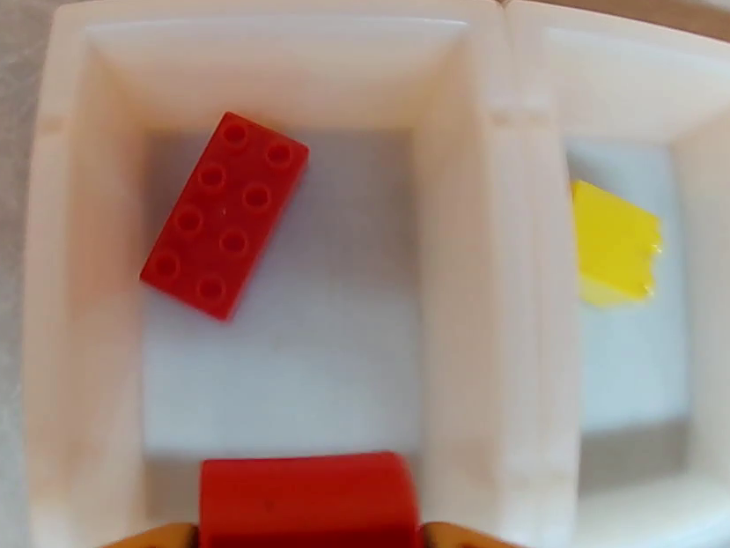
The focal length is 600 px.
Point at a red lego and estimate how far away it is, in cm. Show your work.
Location: (225, 216)
Opposite edges: (181, 302), (269, 129)
Size in pixels = √((269 − 181)² + (302 − 129)²) = 194 px
Actual size ≈ 6.3 cm
Depth = focal length × actual size ÷ size in pixels = 600 × 6.3 ÷ 194 = 19.5 cm
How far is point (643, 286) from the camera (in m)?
0.18
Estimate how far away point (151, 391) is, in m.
0.20
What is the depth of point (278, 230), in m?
0.21
